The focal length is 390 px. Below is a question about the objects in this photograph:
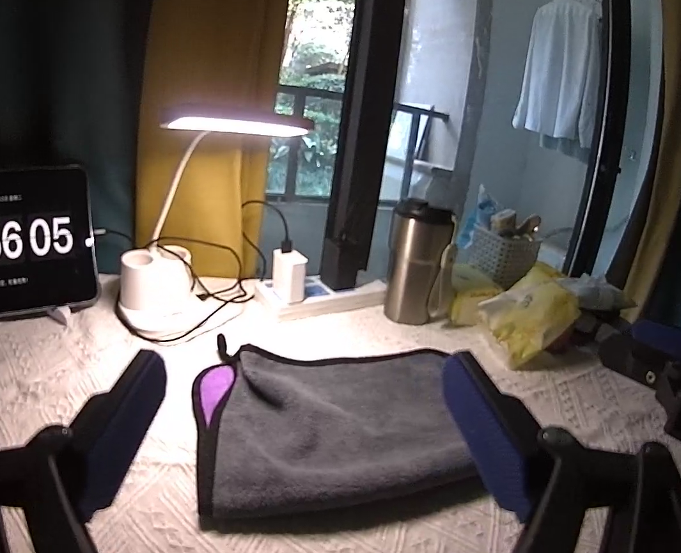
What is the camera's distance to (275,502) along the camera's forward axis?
23.6cm

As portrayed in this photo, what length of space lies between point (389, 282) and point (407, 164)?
2061 millimetres

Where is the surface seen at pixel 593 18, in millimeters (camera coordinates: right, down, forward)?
(1268, -1190, 1279)

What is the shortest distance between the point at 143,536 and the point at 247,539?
0.07m

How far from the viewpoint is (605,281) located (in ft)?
1.93

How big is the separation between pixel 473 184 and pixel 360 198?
1.99 m

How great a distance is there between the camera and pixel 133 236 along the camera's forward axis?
0.49 m

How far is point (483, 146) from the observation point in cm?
233.9

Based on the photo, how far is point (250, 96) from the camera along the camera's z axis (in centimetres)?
43.9

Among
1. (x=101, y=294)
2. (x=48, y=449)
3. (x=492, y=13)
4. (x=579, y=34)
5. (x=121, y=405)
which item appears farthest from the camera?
(x=492, y=13)

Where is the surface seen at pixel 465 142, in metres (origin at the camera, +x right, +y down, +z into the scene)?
(0.809, -0.828, 2.297)

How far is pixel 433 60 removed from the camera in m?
2.35

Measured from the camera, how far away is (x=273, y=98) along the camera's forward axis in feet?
1.51

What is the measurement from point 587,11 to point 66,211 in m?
2.19

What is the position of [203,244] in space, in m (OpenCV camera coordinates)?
(-0.182, -0.042, 0.500)

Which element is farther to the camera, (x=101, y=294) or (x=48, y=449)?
(x=101, y=294)

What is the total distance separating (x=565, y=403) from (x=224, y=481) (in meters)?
0.39

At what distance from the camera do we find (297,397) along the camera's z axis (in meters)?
0.34

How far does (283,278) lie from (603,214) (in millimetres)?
1079

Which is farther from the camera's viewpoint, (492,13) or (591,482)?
(492,13)

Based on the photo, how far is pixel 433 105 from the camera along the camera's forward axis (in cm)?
243.7

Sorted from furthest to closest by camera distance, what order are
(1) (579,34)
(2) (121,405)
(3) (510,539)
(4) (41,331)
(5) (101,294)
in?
(1) (579,34)
(5) (101,294)
(4) (41,331)
(3) (510,539)
(2) (121,405)

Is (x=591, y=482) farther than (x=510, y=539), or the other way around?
(x=510, y=539)
